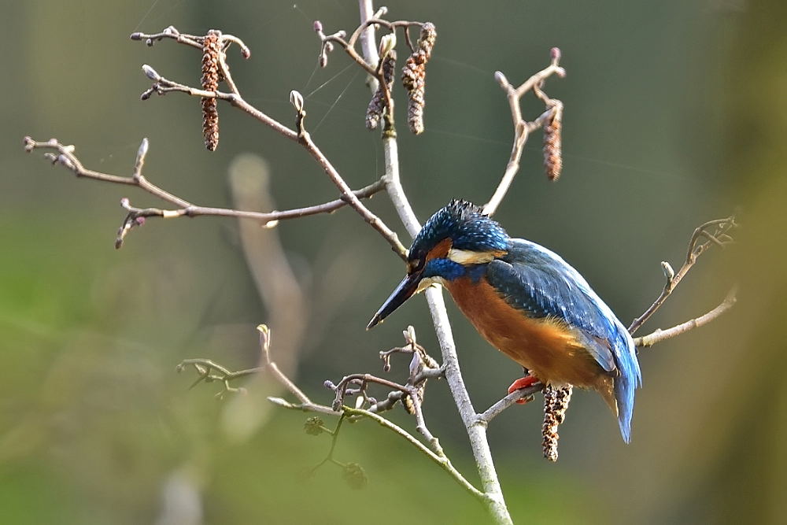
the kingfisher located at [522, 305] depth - 64.6 centimeters
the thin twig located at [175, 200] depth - 58.4 centimeters
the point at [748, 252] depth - 35.4 centimeters
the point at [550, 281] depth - 65.2 centimeters
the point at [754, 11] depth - 36.3 centimeters
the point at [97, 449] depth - 33.8 centimeters
